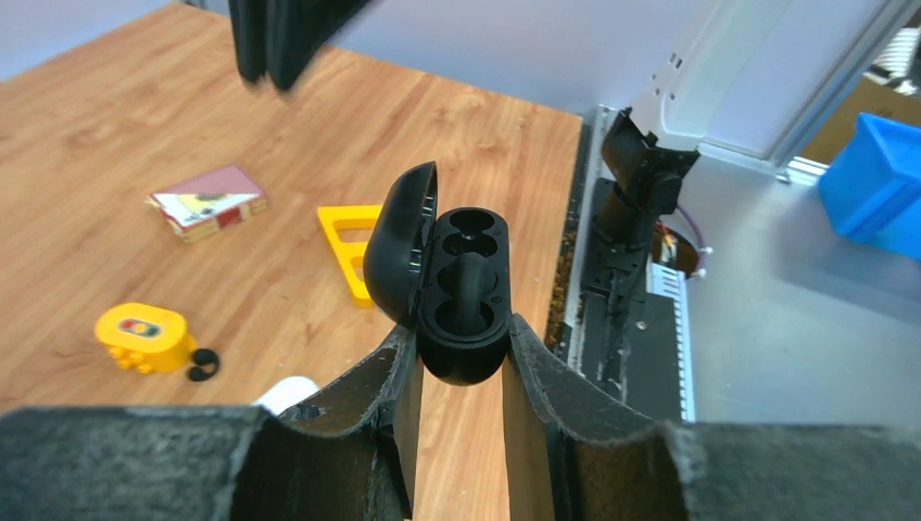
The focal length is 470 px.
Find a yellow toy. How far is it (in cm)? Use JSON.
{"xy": [142, 331], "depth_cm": 35.3}
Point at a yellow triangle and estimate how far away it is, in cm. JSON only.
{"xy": [340, 217], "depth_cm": 48.9}
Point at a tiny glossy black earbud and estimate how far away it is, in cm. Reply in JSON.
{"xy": [202, 357], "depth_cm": 36.9}
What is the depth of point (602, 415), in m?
0.074
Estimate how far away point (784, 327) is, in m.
0.510
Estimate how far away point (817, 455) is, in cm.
3.4
